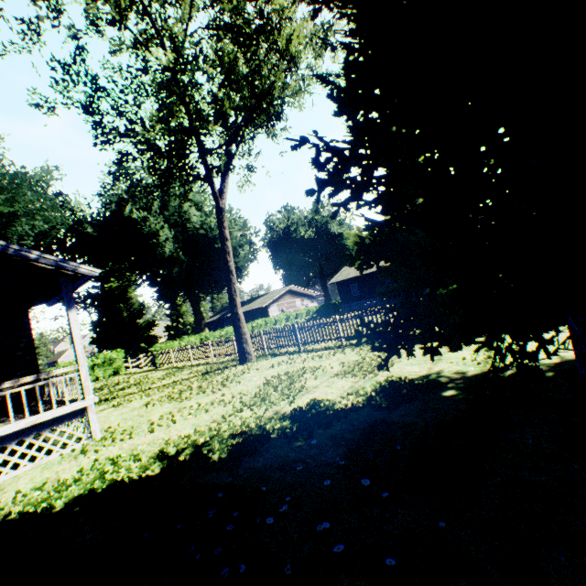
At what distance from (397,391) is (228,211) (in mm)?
31780

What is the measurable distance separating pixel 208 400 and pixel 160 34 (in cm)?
1514

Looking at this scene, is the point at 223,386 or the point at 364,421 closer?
the point at 364,421

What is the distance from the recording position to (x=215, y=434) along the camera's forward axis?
5984mm

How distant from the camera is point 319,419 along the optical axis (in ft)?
17.6

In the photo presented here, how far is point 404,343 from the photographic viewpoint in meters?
4.90

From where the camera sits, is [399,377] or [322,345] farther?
[322,345]

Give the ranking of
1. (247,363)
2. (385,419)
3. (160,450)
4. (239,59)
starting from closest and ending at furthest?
(385,419)
(160,450)
(247,363)
(239,59)

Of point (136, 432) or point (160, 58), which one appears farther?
point (160, 58)

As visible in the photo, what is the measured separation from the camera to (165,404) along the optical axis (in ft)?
33.3

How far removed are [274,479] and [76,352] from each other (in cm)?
692

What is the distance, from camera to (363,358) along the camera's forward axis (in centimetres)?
966

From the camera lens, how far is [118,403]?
12141mm

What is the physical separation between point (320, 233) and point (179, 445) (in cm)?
5199

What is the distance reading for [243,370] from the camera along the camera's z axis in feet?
43.6

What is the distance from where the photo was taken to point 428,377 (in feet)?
20.1

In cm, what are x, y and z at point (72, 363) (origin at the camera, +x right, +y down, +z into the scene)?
(-1932, 614, 2570)

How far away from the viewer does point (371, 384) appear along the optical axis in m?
6.76

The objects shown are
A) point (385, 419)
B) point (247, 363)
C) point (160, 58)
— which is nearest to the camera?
point (385, 419)

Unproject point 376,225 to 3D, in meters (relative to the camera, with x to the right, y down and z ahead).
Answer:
(1.31, -1.05, 4.59)

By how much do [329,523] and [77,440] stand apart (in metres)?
8.46

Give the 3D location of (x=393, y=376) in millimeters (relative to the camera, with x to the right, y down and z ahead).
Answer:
(2417, 2019, 7062)

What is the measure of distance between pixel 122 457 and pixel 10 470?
9.41 ft
